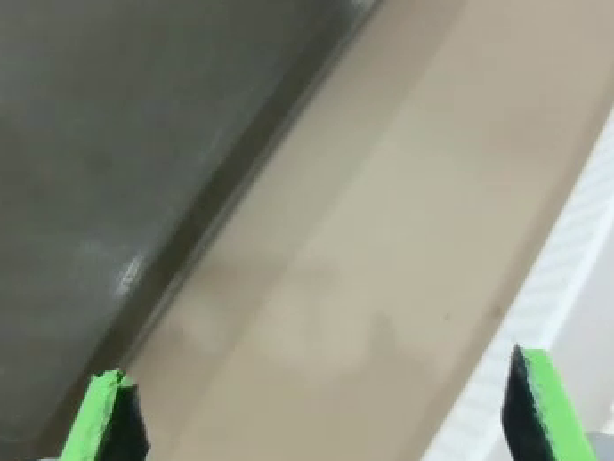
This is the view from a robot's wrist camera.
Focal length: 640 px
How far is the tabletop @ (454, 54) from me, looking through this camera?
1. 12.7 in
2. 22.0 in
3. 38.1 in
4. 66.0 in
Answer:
1. 12.7 in
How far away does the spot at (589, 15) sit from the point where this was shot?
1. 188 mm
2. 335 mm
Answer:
2. 335 mm
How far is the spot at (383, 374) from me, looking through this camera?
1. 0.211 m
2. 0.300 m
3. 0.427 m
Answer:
2. 0.300 m
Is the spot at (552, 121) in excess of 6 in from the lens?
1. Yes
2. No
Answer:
1. Yes
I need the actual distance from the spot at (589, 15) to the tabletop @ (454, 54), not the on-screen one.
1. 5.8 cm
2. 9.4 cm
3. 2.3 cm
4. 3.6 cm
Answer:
2. 9.4 cm
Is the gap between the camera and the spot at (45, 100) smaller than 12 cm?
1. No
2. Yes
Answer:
1. No
